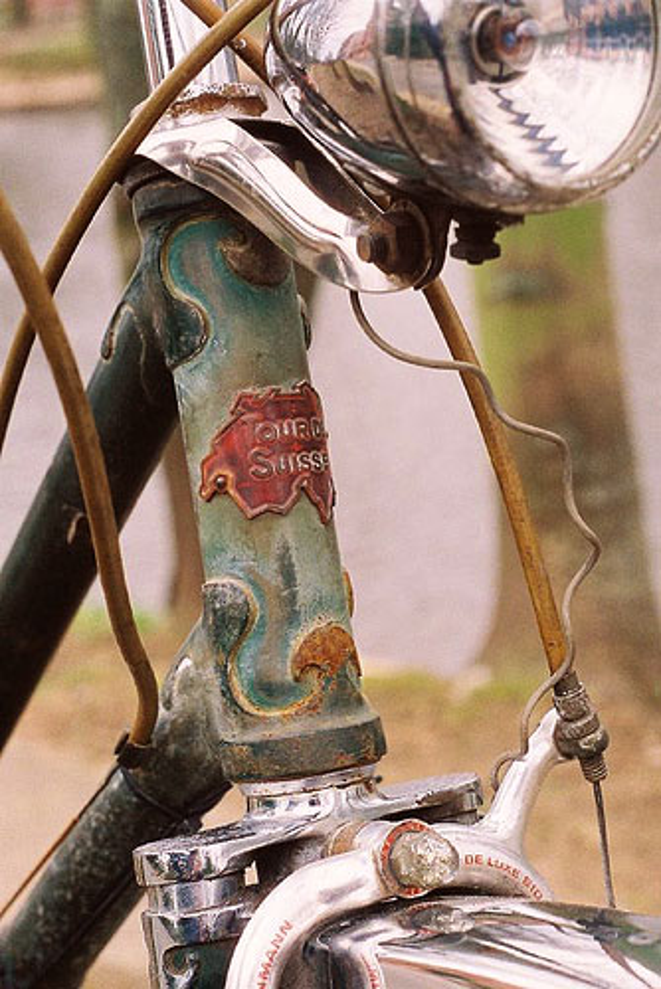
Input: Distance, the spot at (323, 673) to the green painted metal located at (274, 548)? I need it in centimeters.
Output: approx 3.5 cm
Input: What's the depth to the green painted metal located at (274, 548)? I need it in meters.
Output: The camera is 0.646 m from the green painted metal located at (274, 548).
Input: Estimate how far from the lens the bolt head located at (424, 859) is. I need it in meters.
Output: I'd say 0.608 m.
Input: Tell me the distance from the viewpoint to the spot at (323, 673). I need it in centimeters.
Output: Around 64.2 cm.
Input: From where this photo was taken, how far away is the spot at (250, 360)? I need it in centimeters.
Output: Close to 65.1 cm.
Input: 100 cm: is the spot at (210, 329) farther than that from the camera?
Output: No
